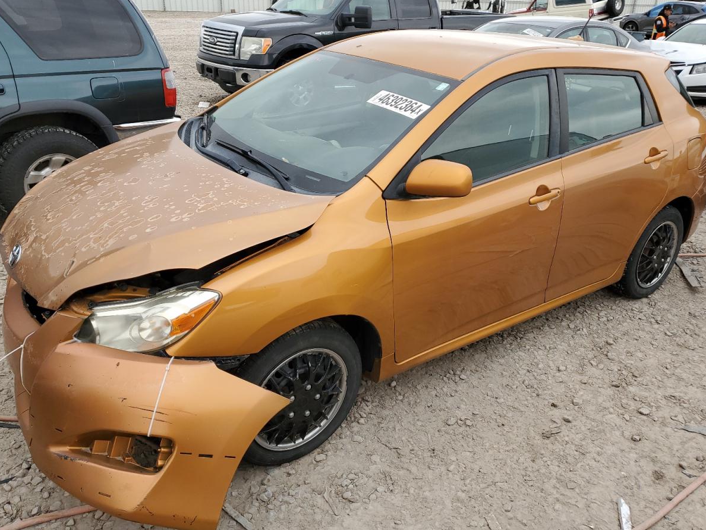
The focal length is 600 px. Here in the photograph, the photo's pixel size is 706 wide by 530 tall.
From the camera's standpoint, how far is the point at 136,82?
495cm

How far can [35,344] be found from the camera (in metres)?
2.18

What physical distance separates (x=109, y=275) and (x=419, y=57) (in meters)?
1.92

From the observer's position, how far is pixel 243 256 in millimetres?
2285

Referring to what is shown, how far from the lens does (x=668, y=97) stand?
152 inches

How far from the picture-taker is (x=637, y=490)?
2711 millimetres

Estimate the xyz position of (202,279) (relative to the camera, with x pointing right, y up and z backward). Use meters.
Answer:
(-0.56, -0.06, -2.21)

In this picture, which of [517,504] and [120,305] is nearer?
[120,305]

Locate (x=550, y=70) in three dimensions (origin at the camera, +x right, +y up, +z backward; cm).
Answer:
(105, 103, -315)

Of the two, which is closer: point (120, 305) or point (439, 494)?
point (120, 305)

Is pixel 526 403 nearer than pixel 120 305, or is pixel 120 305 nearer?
pixel 120 305

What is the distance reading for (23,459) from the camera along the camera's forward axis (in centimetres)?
261

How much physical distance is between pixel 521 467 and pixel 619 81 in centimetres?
235

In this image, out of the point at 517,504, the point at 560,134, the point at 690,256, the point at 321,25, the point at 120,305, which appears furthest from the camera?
the point at 321,25

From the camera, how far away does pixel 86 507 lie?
2.40 metres

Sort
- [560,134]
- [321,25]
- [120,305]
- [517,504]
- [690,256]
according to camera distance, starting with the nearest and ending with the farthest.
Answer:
1. [120,305]
2. [517,504]
3. [560,134]
4. [690,256]
5. [321,25]

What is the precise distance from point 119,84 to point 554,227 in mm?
3644

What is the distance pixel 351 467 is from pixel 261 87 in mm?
2206

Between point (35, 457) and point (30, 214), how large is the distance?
1119 millimetres

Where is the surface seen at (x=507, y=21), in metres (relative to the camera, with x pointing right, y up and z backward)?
(2.38, 3.75, -9.17)

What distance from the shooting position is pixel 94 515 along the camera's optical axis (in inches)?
94.2

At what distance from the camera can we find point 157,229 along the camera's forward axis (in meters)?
2.28

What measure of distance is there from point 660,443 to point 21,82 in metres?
4.80
